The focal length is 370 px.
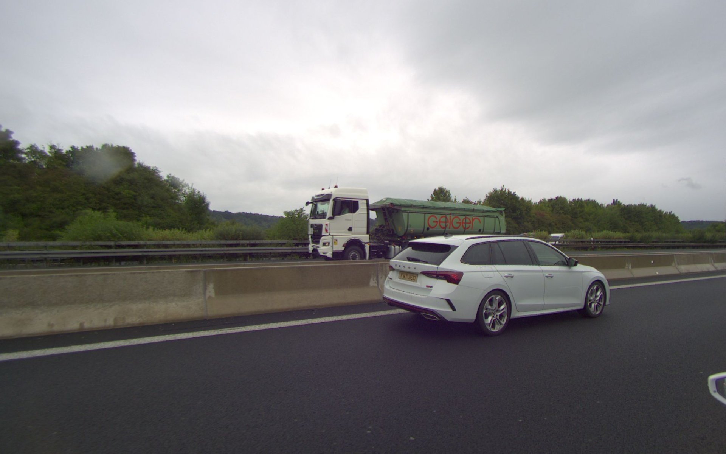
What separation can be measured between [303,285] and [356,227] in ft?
33.8

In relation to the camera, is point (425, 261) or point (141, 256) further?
point (141, 256)

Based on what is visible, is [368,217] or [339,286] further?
[368,217]

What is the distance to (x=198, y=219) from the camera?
4559 cm

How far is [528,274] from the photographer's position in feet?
19.6

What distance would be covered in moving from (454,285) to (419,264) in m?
0.64

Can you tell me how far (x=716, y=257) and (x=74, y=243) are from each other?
31119 millimetres

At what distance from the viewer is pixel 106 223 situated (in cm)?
1878

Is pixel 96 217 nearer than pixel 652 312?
No

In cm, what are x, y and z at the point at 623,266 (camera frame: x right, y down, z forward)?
(922, 125, 1332)

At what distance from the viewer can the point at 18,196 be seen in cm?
3415

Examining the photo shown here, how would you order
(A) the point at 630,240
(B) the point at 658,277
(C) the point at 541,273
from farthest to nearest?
(A) the point at 630,240 > (B) the point at 658,277 > (C) the point at 541,273

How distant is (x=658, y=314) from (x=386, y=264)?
5698 millimetres

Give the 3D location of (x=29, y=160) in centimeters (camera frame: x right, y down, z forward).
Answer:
(-3663, -726, 4059)

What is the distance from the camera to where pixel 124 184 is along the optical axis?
1601 inches

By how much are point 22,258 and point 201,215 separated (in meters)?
26.9

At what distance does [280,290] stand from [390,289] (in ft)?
10.3

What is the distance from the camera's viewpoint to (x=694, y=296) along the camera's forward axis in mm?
9014

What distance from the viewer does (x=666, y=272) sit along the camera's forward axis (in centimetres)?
1398

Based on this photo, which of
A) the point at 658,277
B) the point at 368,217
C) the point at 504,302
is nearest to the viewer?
the point at 504,302

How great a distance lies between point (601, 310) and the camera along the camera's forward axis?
7.23 m

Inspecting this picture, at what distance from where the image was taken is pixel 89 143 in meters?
47.1

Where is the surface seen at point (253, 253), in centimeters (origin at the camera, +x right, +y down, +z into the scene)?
(-680, 137, 2261)
